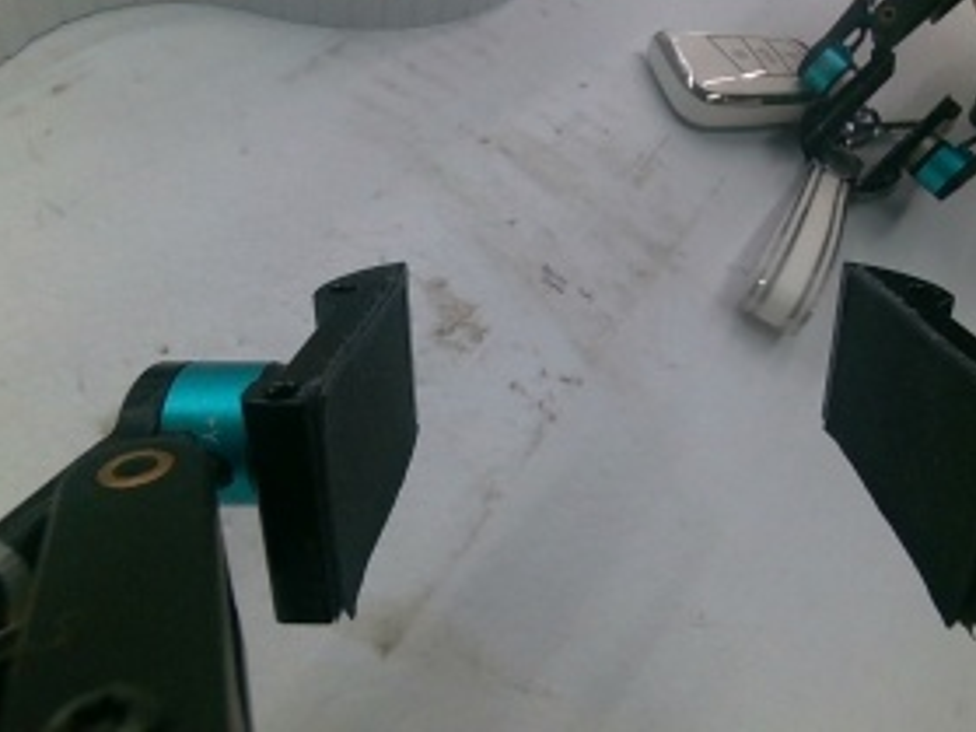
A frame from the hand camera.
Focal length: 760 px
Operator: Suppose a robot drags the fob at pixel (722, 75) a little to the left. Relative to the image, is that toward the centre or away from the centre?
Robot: Toward the centre
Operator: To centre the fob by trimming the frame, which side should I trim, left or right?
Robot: Left
